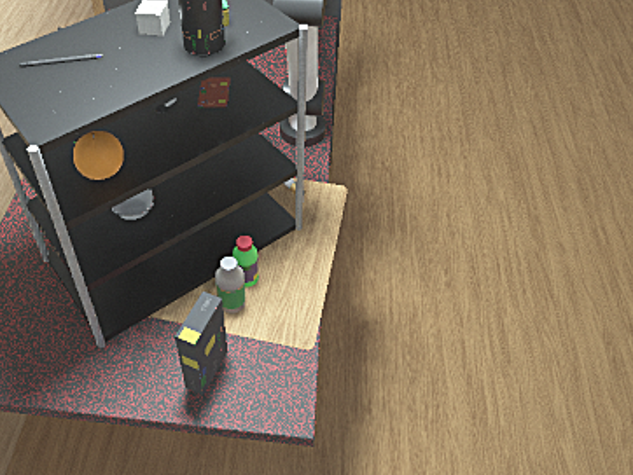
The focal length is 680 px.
Of the can at column 201, row 11 and the box at column 201, row 343, the more remote from the camera is the box.
The camera is separated from the card at column 214, row 93 by 122 cm.
The cube at column 153, row 18 is at a depth of 103 cm.
The distance from the can at column 201, row 11 to the spot at column 18, row 399 is 75 cm.
The camera is separated from the spot at column 67, row 282 by 133 cm.
The box at column 201, row 343 and the card at column 214, row 93 are 45 cm apart.
